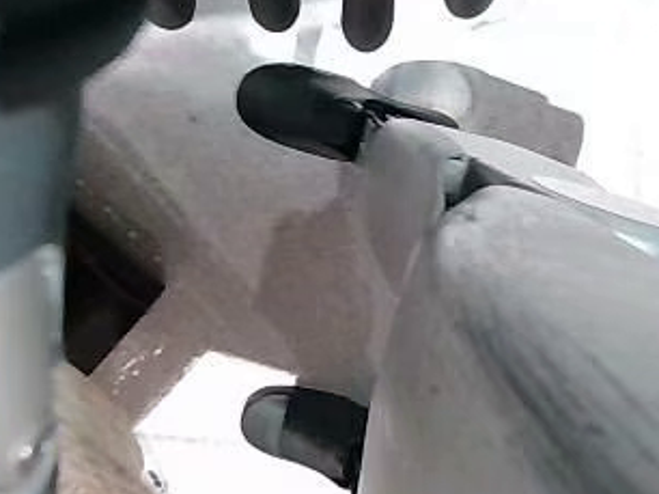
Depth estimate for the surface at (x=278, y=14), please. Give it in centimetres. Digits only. 20.6
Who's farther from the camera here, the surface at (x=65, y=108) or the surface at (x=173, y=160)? surface at (x=173, y=160)
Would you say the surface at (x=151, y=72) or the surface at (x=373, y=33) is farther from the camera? surface at (x=151, y=72)
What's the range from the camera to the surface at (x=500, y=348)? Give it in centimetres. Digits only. 11.9
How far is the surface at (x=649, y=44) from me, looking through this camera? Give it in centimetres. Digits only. 57.0
